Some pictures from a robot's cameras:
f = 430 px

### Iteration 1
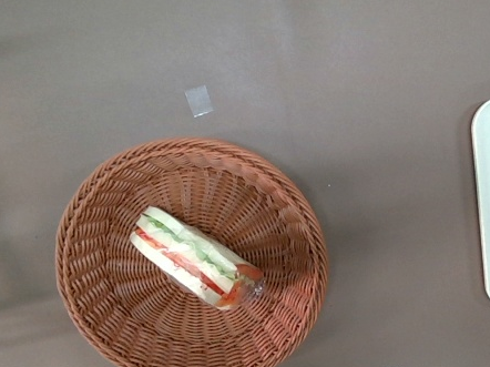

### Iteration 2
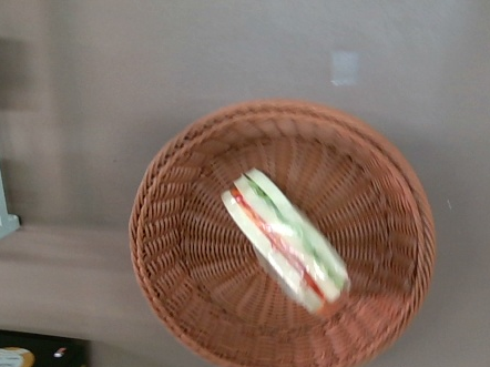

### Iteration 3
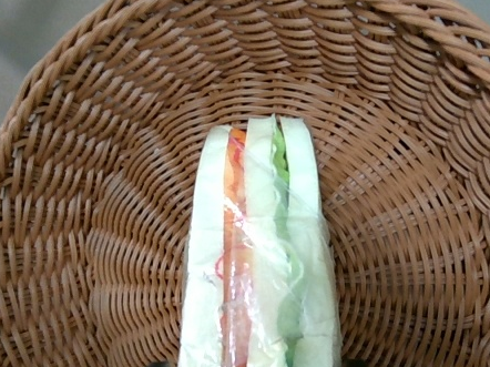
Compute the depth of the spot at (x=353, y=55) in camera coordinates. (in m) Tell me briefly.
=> Depth: 0.197 m.
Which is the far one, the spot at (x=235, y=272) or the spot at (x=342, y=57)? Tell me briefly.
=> The spot at (x=342, y=57) is the more distant one.
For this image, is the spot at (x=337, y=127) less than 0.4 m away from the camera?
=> yes
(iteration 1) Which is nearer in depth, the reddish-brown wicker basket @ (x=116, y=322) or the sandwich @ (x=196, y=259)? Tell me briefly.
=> It's the sandwich.
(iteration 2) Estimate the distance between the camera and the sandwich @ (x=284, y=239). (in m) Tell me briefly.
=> Close to 0.371 m.
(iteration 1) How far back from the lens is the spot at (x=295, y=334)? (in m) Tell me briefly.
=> It's 0.477 m away.
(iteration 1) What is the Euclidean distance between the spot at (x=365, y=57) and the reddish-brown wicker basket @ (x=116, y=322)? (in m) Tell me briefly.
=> Roughly 0.424 m in a straight line.
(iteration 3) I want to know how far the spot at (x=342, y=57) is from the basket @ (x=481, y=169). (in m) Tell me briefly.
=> That's roughly 0.080 m.
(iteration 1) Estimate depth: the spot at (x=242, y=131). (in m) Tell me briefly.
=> About 0.505 m.
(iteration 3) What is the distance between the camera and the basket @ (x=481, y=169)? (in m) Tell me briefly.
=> Roughly 0.176 m from the viewpoint.
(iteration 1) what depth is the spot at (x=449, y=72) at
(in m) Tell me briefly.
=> Approximately 0.481 m.
